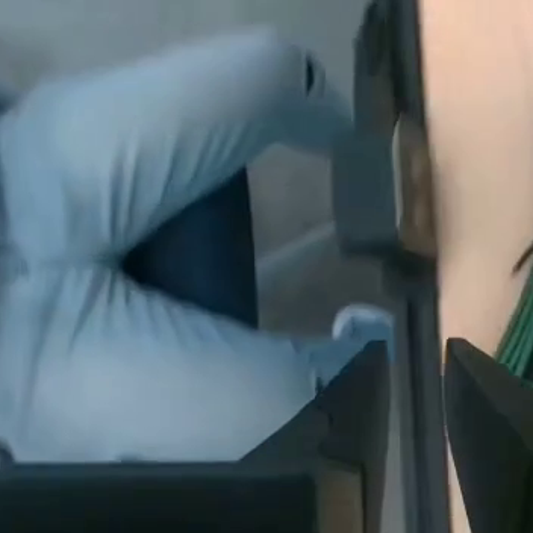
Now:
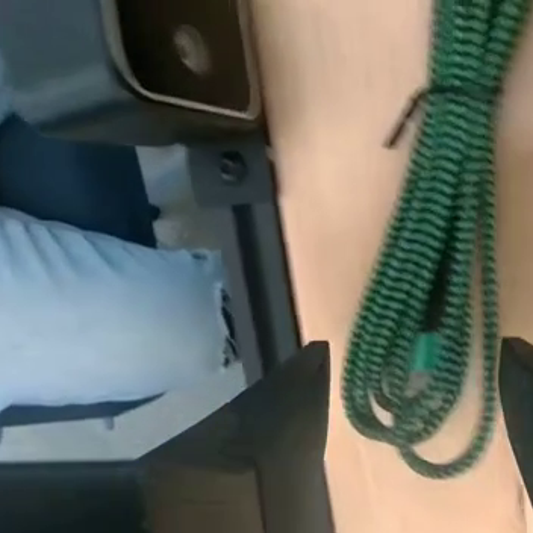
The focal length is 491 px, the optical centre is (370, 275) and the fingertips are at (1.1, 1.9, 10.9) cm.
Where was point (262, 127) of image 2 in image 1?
[434, 255]
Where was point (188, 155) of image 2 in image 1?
[385, 269]
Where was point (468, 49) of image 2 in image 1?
out of view
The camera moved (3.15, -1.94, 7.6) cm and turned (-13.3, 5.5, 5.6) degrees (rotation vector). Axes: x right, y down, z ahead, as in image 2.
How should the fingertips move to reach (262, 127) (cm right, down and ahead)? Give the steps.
In image 1: (434, 255)
Lens distortion: small
Without the rotation = (434, 255) rotated by (13.3, -5.5, -5.6) degrees = (380, 134)
Disparity in x = 380 - 262 = 118 px
Pixels from centre = 380 - 370 = 10 px
Depth = (focal length · move right - pixels from centre · move ahead) / disparity = (491 · 3.15 - 10 · 7.6) / 118 = (1546.65 - 76) / 118 = 1470.65 / 118 = 12.5 cm
Right of the camera = (x - centre x) · depth / focal length = (262 - 370) · 12.5 / 491 = -2.7 cm
Down from the camera = (y - centre y) · depth / focal length = (127 - 275) · 12.5 / 491 = -3.8 cm
Offset = (right, down, depth) - fingertips = (-2.7, -3.8, 12.5) - (1.1, 1.9, 10.9) = (-3.8, -5.7, 1.6) cm
Between the fingers? no
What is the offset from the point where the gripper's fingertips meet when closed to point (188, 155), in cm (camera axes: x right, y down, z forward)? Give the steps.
In image 1: (385, 269)
Lens distortion: small
Without the rotation = (385, 269) rotated by (13.3, -5.5, -5.6) degrees = (331, 153)
Disparity in x = 331 - 188 = 143 px
Pixels from centre = 331 - 370 = -39 px
Depth = (focal length · move right - pixels from centre · move ahead) / disparity = (491 · 3.15 - (-39) · 7.6) / 143 = (1546.65 - (-296.4)) / 143 = 1843.05 / 143 = 12.9 cm
Right of the camera = (x - centre x) · depth / focal length = (188 - 370) · 12.9 / 491 = -4.8 cm
Down from the camera = (y - centre y) · depth / focal length = (155 - 275) · 12.9 / 491 = -3.2 cm
Offset = (right, down, depth) - fingertips = (-4.8, -3.2, 12.9) - (1.1, 1.9, 10.9) = (-5.9, -5.1, 2.0) cm
Between the fingers? no
